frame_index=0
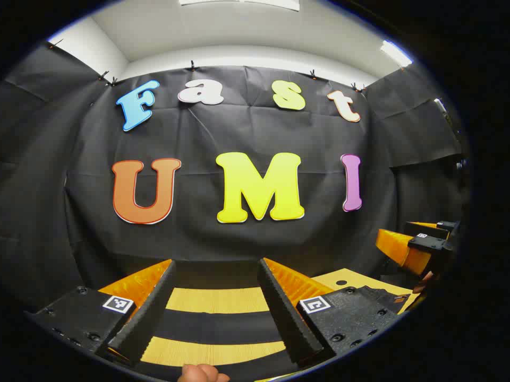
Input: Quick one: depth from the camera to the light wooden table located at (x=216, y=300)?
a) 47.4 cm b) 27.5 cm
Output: a
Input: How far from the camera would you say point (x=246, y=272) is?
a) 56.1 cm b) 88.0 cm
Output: a
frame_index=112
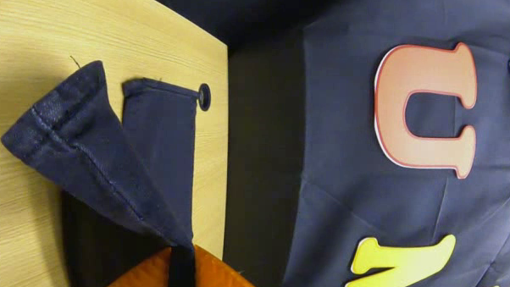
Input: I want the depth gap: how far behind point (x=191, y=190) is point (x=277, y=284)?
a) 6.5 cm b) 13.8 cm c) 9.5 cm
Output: b
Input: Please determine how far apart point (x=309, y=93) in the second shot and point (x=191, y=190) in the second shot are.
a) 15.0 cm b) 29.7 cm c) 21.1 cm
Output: b
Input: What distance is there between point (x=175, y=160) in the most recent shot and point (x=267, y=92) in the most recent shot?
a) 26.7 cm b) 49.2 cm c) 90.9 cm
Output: a
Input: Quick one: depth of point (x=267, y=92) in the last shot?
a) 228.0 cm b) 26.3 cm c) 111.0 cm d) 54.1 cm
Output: d
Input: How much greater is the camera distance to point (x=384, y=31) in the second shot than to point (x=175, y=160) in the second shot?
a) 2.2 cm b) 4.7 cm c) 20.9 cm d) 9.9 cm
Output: d
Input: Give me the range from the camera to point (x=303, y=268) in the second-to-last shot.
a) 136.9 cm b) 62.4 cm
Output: b
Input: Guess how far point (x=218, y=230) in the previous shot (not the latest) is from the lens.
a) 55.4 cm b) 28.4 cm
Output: a
